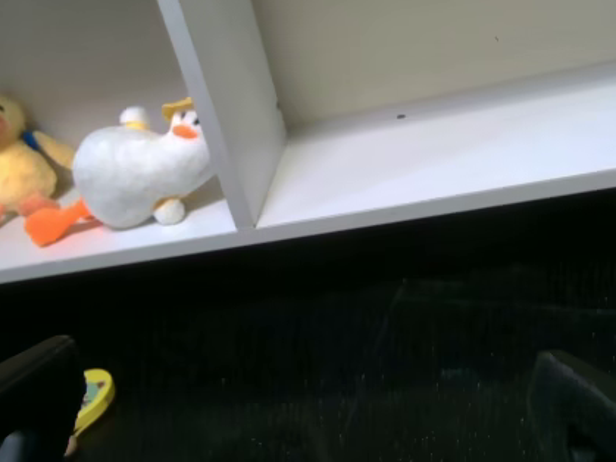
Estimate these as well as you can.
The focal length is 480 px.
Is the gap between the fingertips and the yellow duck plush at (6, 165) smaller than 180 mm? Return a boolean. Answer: False
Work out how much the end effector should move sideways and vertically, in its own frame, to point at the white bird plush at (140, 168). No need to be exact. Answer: 126 mm left; 67 mm down.
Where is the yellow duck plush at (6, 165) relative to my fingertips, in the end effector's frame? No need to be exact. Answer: 281 mm left; 102 mm down; 316 mm forward.
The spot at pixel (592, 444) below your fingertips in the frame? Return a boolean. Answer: True.
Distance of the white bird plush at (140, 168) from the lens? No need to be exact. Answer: 340 mm.
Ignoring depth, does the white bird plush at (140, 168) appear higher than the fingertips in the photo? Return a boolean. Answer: True.
